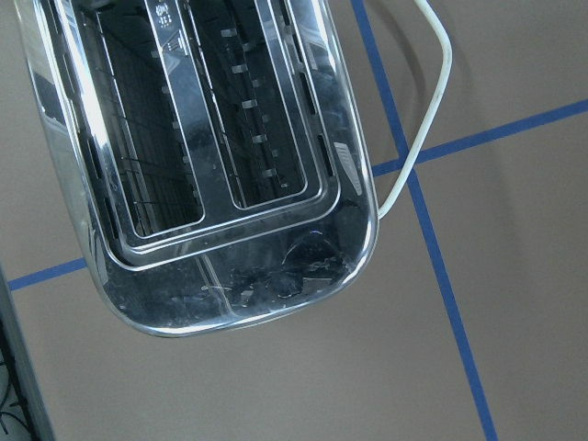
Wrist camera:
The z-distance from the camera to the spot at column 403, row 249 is 38.5 centimetres.
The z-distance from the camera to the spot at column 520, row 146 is 37.4 centimetres.
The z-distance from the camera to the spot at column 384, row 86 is 38.3 centimetres.
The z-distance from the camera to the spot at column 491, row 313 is 38.1 centimetres.
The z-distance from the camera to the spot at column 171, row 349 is 40.6 centimetres.
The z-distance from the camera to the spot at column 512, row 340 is 38.0 centimetres.
